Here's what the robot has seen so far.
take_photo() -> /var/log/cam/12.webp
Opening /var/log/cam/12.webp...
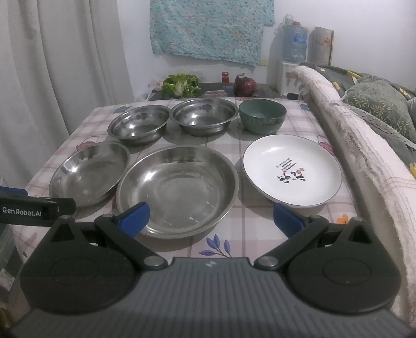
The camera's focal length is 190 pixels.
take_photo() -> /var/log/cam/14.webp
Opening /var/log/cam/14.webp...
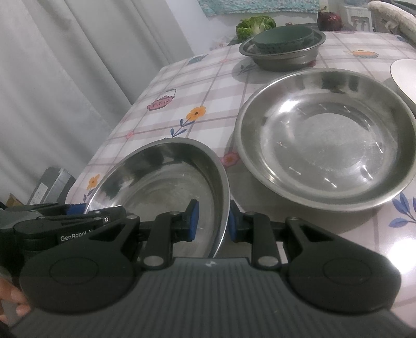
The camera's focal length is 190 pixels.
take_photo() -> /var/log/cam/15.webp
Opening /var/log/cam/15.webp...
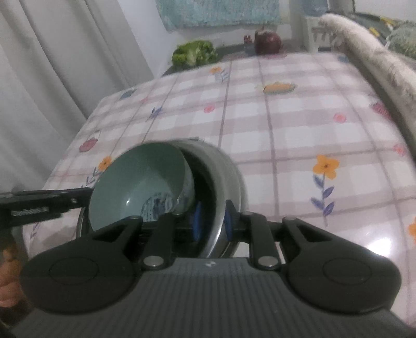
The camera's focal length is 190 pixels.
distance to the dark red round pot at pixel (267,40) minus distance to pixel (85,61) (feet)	-2.2
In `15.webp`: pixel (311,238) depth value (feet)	0.2
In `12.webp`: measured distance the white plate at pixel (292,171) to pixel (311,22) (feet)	6.7
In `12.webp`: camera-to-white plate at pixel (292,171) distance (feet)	1.1
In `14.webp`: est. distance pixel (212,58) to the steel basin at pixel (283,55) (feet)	0.9
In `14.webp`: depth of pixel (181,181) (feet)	0.6
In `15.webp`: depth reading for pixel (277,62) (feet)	1.4
